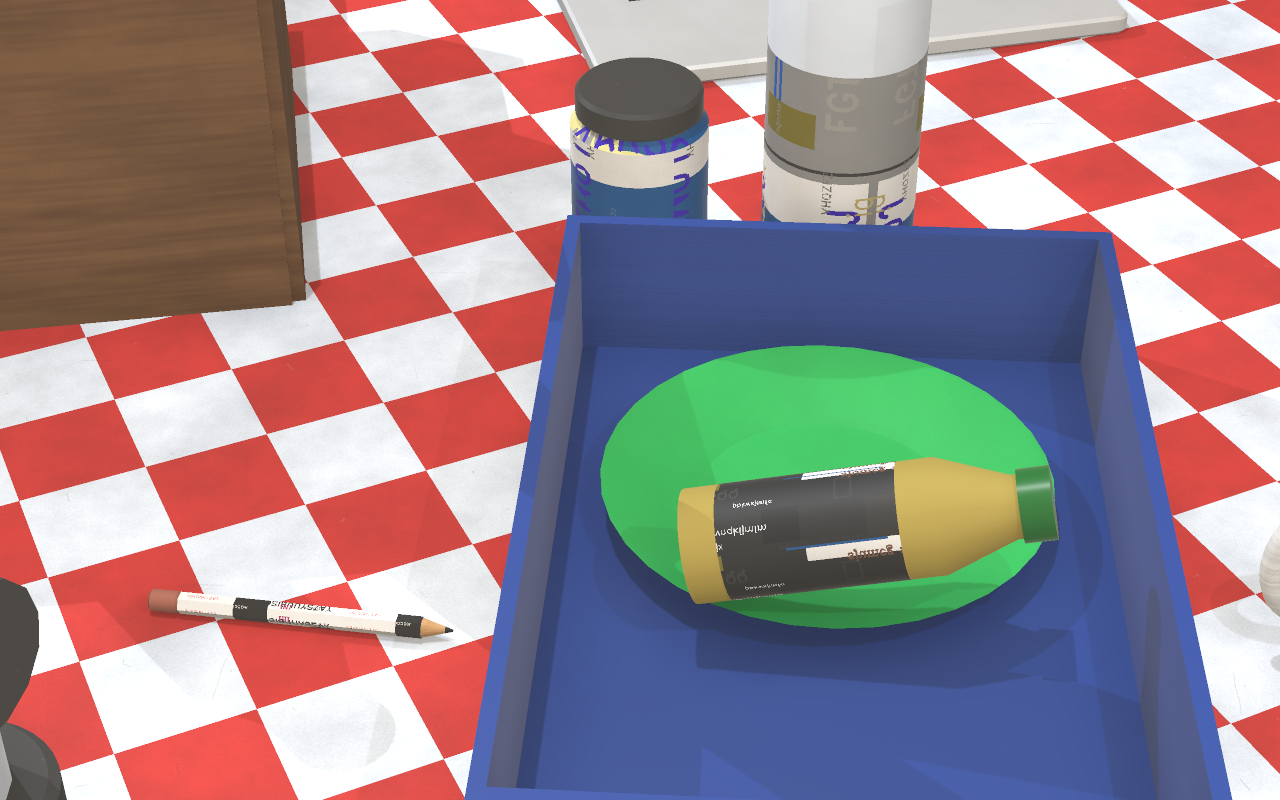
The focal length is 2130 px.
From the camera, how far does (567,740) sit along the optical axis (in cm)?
84.5

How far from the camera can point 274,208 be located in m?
1.065

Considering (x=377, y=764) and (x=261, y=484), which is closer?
(x=377, y=764)

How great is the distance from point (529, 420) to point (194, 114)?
219 millimetres

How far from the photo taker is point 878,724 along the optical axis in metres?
0.852

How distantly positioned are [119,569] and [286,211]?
0.735 ft

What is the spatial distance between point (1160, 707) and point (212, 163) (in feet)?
1.717

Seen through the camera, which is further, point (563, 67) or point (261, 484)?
point (563, 67)

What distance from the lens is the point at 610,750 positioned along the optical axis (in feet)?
2.757

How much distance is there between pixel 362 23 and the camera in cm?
136.0

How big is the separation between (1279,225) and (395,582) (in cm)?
54.1

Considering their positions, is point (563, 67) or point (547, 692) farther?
point (563, 67)

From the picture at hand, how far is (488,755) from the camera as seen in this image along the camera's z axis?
739 millimetres

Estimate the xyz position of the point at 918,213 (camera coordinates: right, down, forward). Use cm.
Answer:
(15.3, -10.3, 117.1)

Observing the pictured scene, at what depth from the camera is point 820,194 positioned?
3.344 feet

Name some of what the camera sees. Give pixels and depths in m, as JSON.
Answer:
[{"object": "jar", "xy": [639, 141], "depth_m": 1.051}]

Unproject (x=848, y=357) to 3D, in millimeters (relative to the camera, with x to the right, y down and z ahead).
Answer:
(100, -20, 1025)

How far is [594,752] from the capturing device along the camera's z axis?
2.754 feet
